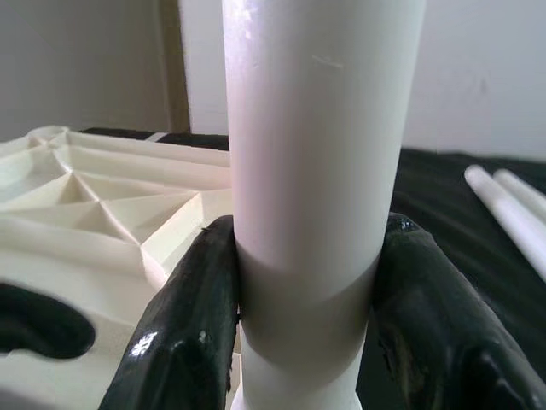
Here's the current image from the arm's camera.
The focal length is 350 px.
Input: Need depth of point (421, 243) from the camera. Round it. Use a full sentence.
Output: Point (421, 243) appears at a camera distance of 0.07 m.
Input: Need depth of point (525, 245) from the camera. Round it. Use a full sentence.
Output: Point (525, 245) appears at a camera distance of 0.35 m.
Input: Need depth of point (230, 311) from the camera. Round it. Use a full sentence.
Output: Point (230, 311) appears at a camera distance of 0.07 m.
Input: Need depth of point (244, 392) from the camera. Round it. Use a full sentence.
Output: Point (244, 392) appears at a camera distance of 0.09 m.
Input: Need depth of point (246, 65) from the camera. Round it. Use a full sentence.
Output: Point (246, 65) appears at a camera distance of 0.06 m.
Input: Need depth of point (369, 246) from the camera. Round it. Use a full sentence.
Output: Point (369, 246) appears at a camera distance of 0.07 m.
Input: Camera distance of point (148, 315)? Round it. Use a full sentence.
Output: The distance between the camera and point (148, 315) comes out to 0.06 m.
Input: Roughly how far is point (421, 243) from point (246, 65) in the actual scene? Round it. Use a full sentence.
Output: The straight-line distance between point (421, 243) and point (246, 65) is 0.05 m.
